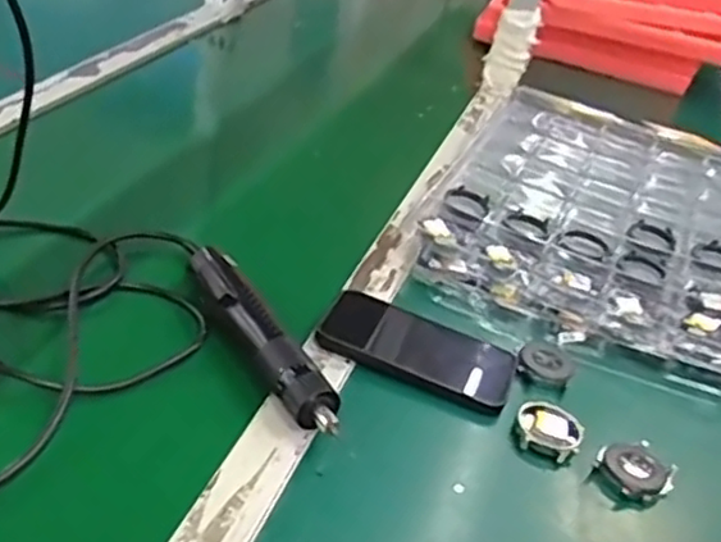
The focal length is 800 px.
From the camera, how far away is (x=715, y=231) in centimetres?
85.7

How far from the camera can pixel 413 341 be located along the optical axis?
2.028 feet

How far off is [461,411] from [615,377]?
0.489ft

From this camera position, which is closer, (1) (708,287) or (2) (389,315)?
(2) (389,315)

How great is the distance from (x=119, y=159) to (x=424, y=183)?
0.607 meters

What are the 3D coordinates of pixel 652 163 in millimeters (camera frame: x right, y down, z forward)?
(326, -118, 968)

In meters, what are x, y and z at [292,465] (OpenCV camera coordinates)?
(-0.045, 0.125, 0.497)

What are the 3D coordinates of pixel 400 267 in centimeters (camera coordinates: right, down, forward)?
(3.2, -0.1, 71.6)

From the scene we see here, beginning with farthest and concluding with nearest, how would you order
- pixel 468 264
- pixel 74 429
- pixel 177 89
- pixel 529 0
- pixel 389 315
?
1. pixel 177 89
2. pixel 529 0
3. pixel 468 264
4. pixel 389 315
5. pixel 74 429

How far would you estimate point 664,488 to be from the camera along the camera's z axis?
0.542 m

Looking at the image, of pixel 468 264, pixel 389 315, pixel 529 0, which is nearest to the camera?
pixel 389 315

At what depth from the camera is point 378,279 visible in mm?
701

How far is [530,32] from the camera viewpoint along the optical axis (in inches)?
44.79

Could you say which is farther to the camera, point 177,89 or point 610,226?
point 177,89

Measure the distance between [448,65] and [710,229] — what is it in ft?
1.544

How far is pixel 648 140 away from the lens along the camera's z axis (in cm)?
101.2

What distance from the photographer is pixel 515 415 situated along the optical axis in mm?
571

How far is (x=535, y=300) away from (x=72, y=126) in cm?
85.1

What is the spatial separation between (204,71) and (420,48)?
14.88 inches

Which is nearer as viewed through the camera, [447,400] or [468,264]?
[447,400]

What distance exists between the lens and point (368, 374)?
1.938 feet

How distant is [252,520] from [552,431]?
23.5 cm

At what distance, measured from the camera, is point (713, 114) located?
4.320ft
